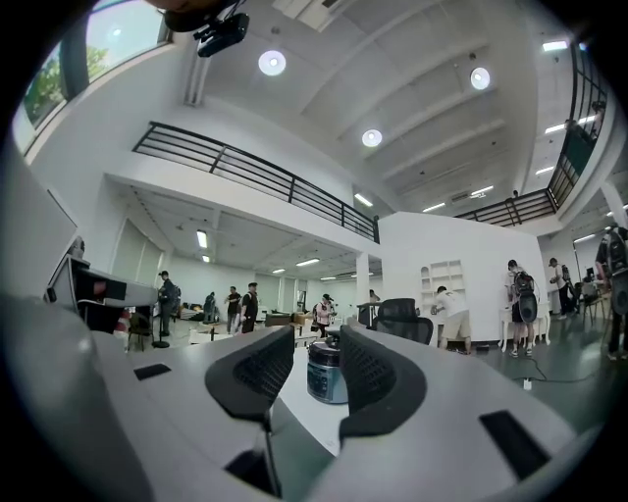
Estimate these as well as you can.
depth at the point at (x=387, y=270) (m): 4.59
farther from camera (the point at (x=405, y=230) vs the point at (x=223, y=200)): point at (x=405, y=230)
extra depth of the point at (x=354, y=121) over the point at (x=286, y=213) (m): 1.05
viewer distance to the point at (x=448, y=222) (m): 3.40
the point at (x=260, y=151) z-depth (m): 3.36
